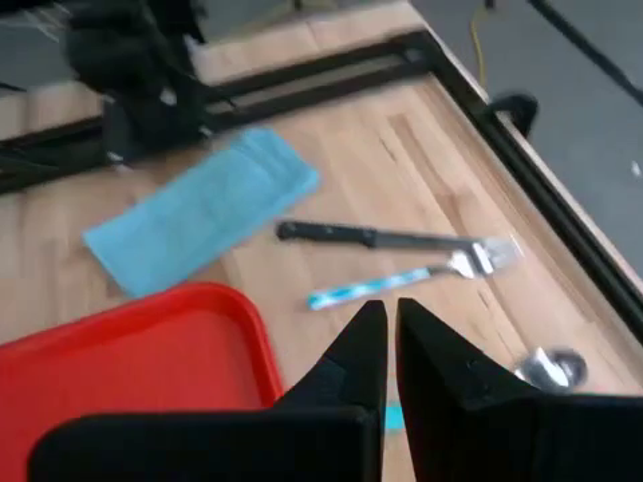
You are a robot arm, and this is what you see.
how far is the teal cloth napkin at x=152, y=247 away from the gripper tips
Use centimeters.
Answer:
39.9 cm
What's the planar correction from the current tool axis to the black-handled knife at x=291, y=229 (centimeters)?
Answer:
left by 6.8 cm, down by 9.1 cm
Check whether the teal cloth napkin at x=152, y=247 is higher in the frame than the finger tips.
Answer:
yes
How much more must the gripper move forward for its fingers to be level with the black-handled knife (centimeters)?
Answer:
33.0 cm
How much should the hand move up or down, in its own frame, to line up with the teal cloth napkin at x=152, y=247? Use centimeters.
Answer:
down by 10.7 cm
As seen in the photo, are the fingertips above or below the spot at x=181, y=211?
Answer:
below
